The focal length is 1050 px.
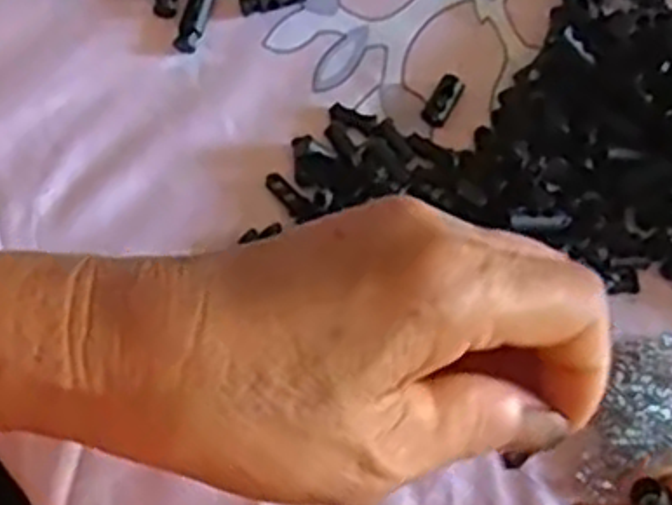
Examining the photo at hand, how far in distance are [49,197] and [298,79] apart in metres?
0.10

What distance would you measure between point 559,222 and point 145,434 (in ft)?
0.55

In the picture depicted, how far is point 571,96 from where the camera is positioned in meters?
0.37

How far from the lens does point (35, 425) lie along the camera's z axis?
0.25m

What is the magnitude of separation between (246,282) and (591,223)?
0.498ft

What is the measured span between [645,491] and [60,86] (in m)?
0.24

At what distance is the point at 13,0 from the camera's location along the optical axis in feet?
1.25

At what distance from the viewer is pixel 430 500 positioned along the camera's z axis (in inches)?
13.28

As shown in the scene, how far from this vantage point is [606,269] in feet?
1.16

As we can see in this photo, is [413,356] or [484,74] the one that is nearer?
[413,356]

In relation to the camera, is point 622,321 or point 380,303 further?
point 622,321

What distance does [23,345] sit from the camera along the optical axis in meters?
0.23

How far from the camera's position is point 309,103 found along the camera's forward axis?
0.38 metres

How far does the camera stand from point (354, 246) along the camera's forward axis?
0.25m

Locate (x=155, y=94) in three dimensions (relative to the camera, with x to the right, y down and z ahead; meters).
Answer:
(-0.065, -0.057, 0.377)

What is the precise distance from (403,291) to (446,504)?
123 mm

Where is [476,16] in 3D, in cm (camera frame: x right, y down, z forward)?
(5.2, -8.8, 39.2)

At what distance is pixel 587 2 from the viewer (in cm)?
37.9

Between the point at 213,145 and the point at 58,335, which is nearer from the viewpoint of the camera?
the point at 58,335

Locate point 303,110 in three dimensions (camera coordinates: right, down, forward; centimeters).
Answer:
(-1.2, -5.1, 37.5)
